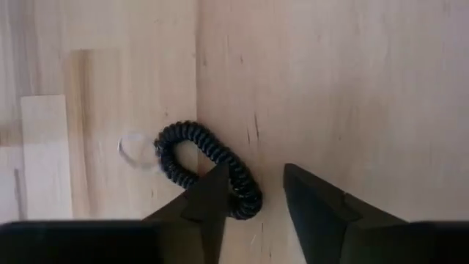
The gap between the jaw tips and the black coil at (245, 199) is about 0.5 in.
